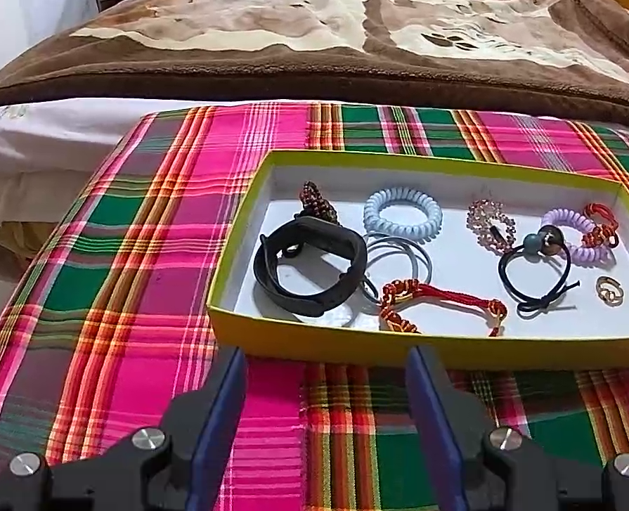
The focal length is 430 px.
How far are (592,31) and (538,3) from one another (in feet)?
1.039

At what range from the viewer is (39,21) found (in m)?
1.444

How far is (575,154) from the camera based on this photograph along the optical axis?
0.360m

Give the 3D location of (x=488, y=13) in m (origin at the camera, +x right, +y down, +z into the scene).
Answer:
(0.526, -0.736, 1.090)

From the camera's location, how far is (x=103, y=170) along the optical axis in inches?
13.40

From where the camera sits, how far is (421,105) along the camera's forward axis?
0.530 meters

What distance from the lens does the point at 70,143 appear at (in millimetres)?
498

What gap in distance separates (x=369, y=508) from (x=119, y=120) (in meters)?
0.527

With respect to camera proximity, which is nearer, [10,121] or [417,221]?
[417,221]

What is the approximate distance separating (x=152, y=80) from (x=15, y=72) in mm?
304

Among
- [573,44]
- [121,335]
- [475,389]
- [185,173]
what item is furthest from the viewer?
[573,44]

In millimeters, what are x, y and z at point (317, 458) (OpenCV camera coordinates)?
(1, 88, 174)

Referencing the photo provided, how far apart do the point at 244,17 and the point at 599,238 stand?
3.008 ft

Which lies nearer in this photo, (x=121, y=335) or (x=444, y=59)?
(x=121, y=335)

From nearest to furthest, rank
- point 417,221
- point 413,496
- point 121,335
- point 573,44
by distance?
point 413,496
point 121,335
point 417,221
point 573,44

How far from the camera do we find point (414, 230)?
266 millimetres

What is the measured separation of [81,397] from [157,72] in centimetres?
49.1

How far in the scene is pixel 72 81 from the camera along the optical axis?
1.753ft

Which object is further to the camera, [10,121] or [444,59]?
[444,59]

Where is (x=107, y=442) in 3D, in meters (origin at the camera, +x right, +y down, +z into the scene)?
(-0.097, 0.088, 0.174)

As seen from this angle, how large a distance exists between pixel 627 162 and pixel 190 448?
463 millimetres

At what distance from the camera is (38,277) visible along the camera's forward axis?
0.803 ft

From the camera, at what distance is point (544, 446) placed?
0.170 m
